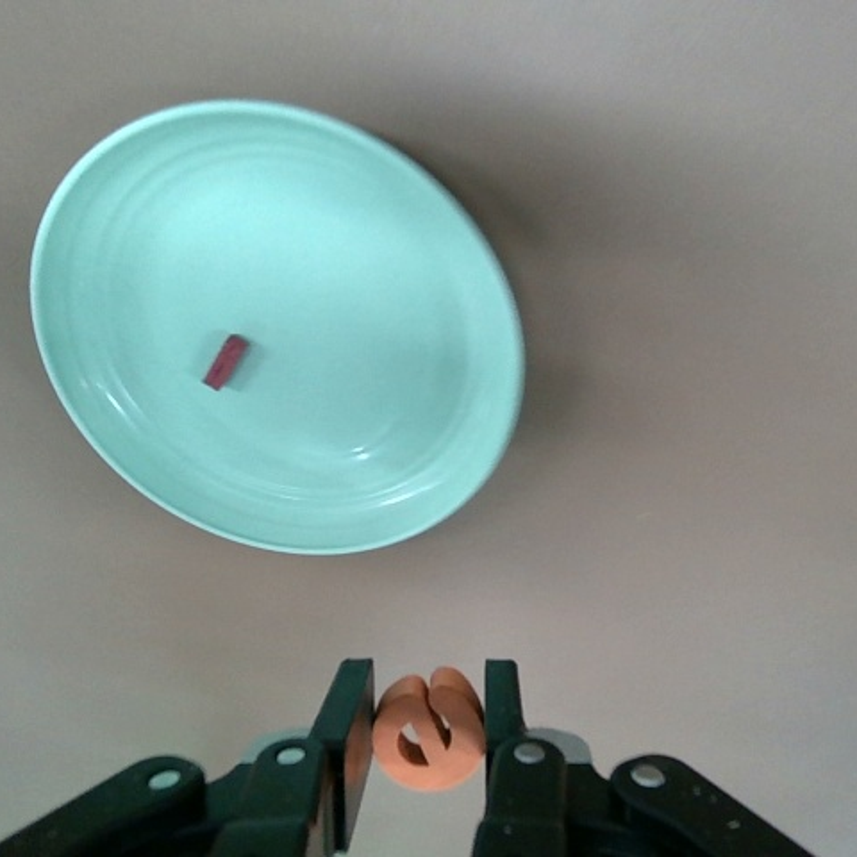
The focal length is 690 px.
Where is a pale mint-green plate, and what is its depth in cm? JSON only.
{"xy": [259, 222], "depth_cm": 26.9}
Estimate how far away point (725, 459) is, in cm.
32.0
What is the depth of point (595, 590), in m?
0.366
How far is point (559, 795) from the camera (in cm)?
10.5
